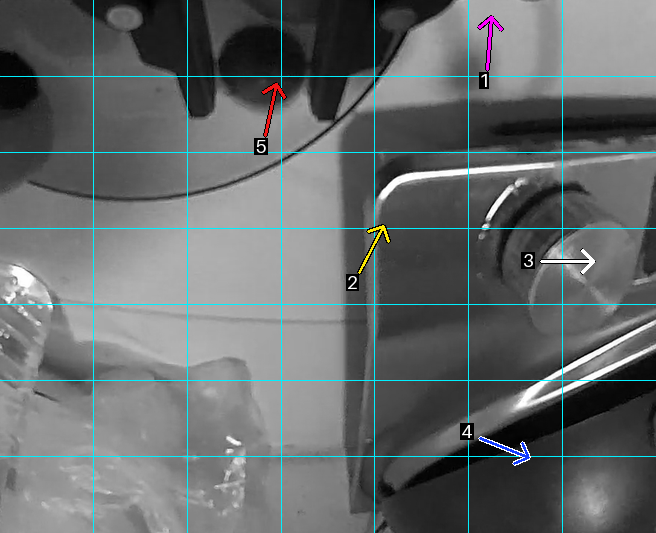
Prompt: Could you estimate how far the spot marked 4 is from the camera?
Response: About 9 inches

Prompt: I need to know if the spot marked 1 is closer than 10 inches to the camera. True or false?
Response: True

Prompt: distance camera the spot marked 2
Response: About 5 inches

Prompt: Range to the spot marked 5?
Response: About 4 inches

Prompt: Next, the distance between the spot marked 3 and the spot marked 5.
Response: About 4 inches

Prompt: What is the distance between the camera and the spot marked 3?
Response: About 4 inches

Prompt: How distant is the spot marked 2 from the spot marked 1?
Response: About 4 inches

